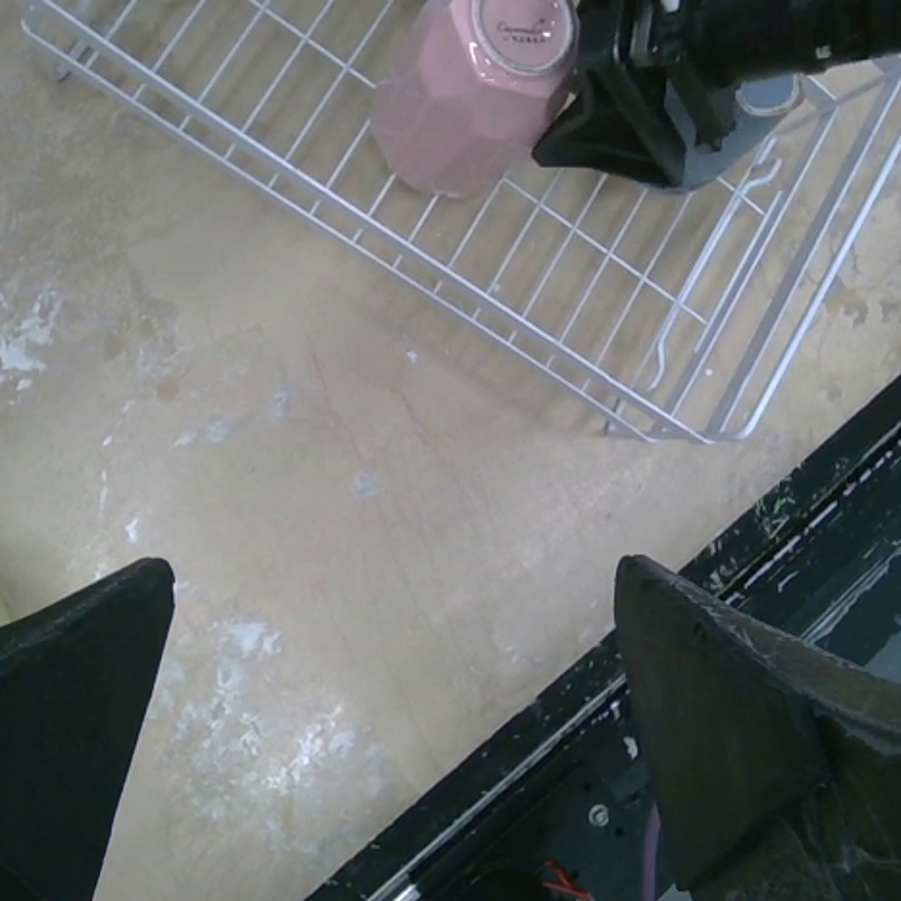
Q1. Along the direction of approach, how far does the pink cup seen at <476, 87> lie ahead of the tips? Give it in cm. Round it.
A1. 25 cm

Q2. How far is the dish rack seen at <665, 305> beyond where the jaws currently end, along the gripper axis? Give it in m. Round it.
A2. 0.33 m

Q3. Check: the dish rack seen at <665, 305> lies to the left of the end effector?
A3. No

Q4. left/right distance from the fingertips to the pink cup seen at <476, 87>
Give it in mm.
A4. Right 29 mm

